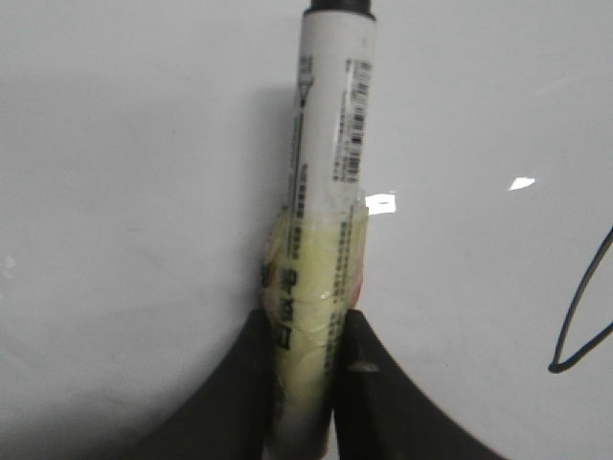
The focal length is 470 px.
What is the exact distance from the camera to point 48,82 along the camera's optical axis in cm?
12.1

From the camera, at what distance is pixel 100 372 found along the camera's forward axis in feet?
0.431

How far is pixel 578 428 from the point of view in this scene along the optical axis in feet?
0.497

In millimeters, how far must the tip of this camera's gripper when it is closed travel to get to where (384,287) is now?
34

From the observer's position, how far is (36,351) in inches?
5.05

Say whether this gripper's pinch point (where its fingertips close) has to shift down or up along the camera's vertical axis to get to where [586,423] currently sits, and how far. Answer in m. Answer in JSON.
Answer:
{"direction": "down", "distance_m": 0.034}

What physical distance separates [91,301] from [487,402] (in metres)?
0.120

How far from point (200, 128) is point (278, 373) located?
67 mm

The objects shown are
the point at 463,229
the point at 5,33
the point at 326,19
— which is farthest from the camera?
the point at 463,229

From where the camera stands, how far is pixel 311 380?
0.314 ft

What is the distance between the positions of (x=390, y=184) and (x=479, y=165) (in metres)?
0.027

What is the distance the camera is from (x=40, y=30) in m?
0.119

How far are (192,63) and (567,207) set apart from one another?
11.6 cm

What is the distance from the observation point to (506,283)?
143 millimetres

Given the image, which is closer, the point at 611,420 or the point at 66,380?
the point at 66,380

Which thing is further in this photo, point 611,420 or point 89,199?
point 611,420

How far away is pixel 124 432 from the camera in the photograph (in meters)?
0.134

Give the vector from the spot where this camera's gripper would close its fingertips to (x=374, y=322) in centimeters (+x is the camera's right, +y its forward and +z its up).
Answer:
(2.0, 2.3, 0.0)

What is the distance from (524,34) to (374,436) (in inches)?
4.66

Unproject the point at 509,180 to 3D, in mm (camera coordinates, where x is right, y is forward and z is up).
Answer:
(59, 140, 9)

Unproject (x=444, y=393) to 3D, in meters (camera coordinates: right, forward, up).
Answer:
(0.042, 0.145, -0.056)

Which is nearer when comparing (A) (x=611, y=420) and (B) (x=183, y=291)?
(B) (x=183, y=291)

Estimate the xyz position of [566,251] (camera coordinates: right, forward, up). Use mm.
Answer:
(78, 144, -12)

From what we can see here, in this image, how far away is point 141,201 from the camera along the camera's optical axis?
0.127 metres

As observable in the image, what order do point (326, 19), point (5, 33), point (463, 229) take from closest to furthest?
point (326, 19), point (5, 33), point (463, 229)

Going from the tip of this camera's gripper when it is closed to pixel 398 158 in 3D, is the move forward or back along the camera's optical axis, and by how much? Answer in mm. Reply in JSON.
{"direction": "forward", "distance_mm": 19}

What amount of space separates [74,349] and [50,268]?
2.3 centimetres
